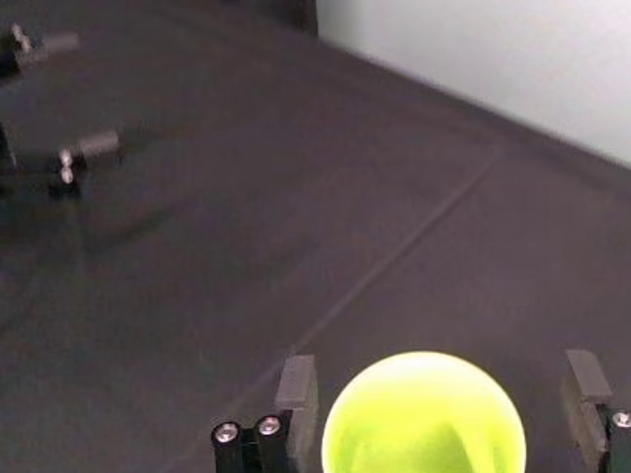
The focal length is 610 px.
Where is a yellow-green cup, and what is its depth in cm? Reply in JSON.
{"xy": [423, 424], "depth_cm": 23.9}
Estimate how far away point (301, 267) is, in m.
0.39
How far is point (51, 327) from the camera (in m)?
0.35
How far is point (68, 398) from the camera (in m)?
0.32
